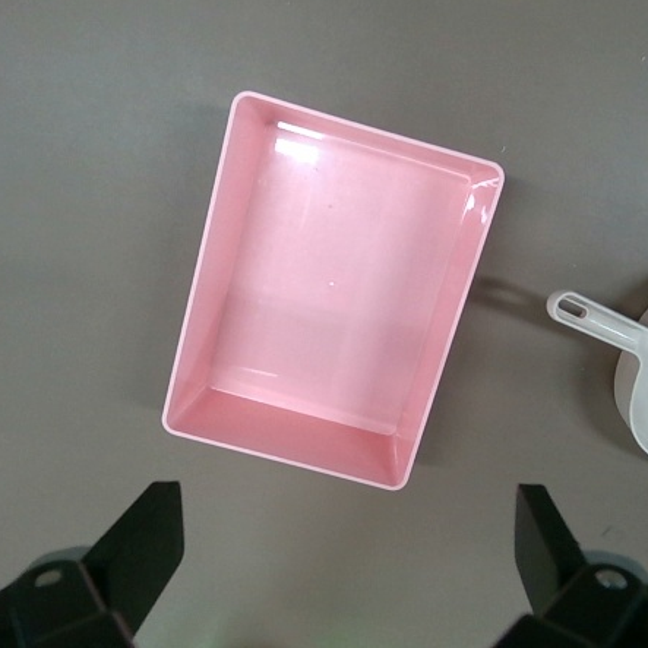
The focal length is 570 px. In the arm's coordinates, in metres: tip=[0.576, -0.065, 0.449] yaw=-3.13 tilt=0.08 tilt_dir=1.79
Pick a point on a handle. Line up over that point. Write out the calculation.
Handle: pixel (593, 319)
Where the gripper would land: (368, 291)
Gap right in the picture ≈ 0.216 m
Gap up in the picture ≈ -0.021 m
Picture right, in the arm's axes = (cos(yaw), sin(yaw)) = (cos(-3.13), sin(-3.13)) = (-1.000, -0.012)
Picture up, in the arm's axes = (-sin(yaw), cos(yaw)) = (0.012, -1.000)
Move = gap right · picture right + gap up · picture up = 0.216 · (-1.000, -0.012) + (-0.021) · (0.012, -1.000) = (-0.216, 0.018) m
Goal = tip + move = (0.576, -0.065) + (-0.216, 0.018) = (0.360, -0.047) m
Distance to move = √((-0.216)² + 0.018²) = 0.217 m
Lined up before moving (within 0.02 m)? 0.217 ≥ 0.02, so no
